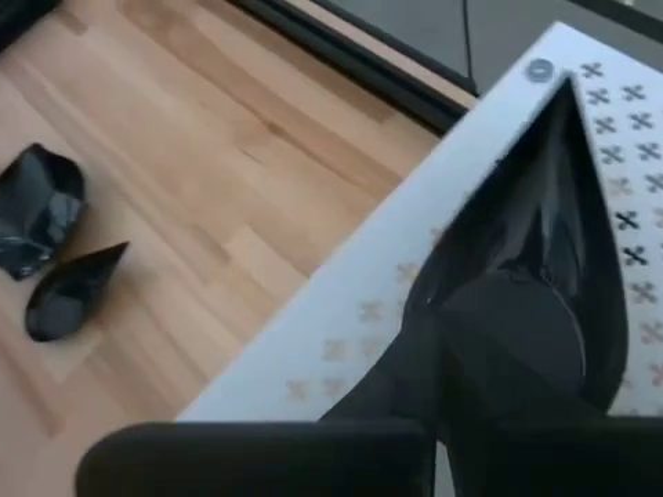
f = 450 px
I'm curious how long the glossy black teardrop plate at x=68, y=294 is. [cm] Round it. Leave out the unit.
7
